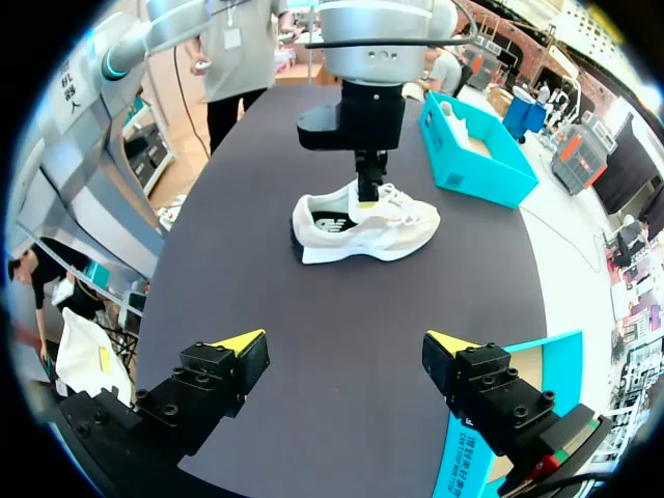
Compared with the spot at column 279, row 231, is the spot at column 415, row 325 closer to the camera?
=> Yes.
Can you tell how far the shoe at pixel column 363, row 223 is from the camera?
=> Roughly 323 mm.
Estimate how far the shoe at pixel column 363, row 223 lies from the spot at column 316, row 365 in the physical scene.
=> Roughly 239 mm.
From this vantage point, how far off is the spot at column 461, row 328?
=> Roughly 367 mm.
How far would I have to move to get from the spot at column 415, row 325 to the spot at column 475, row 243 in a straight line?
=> Roughly 257 mm.
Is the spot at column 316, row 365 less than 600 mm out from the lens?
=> Yes.
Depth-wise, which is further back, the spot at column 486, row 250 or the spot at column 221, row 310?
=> The spot at column 486, row 250.
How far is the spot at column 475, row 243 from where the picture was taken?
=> Roughly 457 mm.
